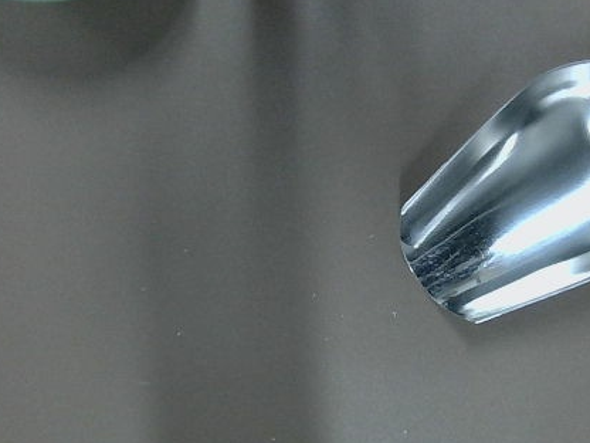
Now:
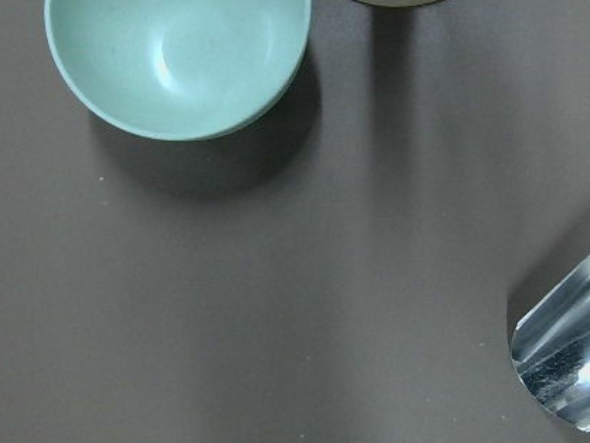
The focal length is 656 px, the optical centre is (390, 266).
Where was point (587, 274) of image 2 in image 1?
[480, 148]
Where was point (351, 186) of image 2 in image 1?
[230, 63]
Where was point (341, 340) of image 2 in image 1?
[220, 230]
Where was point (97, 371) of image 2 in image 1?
out of view
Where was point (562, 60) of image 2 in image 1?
out of view
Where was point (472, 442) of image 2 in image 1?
[362, 339]
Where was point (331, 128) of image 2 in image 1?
out of view
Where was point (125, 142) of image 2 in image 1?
out of view
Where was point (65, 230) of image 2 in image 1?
out of view
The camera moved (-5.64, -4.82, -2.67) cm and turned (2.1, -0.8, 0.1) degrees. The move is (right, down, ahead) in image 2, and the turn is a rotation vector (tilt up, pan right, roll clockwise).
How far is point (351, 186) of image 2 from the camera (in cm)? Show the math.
Match in image 1: (230, 63)
Lens distortion: small
Corrected for the turn = (230, 63) rotated by (-2.1, 0.8, -0.1) degrees = (241, 90)
Disparity in x = 241 - 351 = -110 px
Pixels from centre = 241 - 390 = -149 px
Depth = (focal length · move right - pixels from centre · move ahead) / disparity = (656 · (-5.64) - (-149) · (-2.67)) / (-110) = (-3699.84 - 397.83) / (-110) = -4097.67 / (-110) = 37.3 cm
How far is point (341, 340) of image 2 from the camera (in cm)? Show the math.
Match in image 1: (220, 230)
Lens distortion: small
Corrected for the turn = (220, 230) rotated by (-2.1, 0.8, -0.1) degrees = (230, 254)
Disparity in x = 230 - 341 = -111 px
Pixels from centre = 230 - 390 = -160 px
Depth = (focal length · move right - pixels from centre · move ahead) / disparity = (656 · (-5.64) - (-160) · (-2.67)) / (-111) = (-3699.84 - 427.2) / (-111) = -4127.04 / (-111) = 37.2 cm
